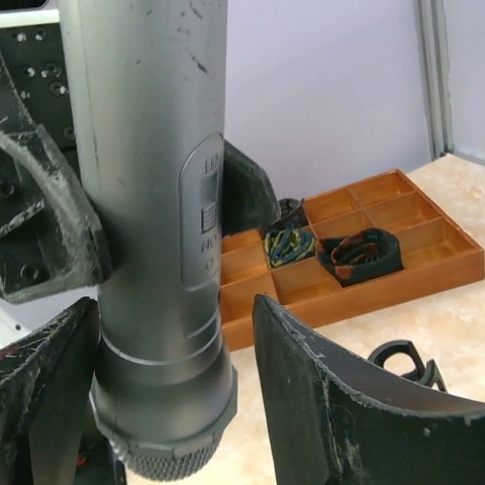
Determine whether the silver-grey microphone at (144, 45) is within 60 millimetres of the end-effector fingertips.

no

